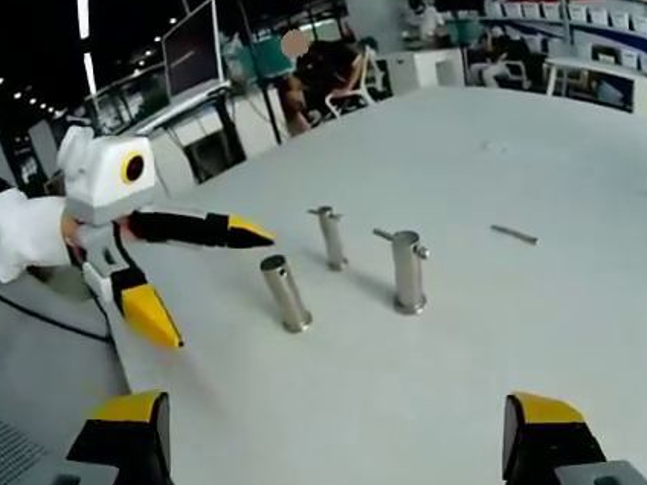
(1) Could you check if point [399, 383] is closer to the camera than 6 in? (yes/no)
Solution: No
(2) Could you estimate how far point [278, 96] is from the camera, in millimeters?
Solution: 2197 mm
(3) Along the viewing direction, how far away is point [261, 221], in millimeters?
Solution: 423 mm
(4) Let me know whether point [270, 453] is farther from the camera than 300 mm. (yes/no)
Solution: No
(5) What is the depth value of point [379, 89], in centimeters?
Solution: 348.6 cm
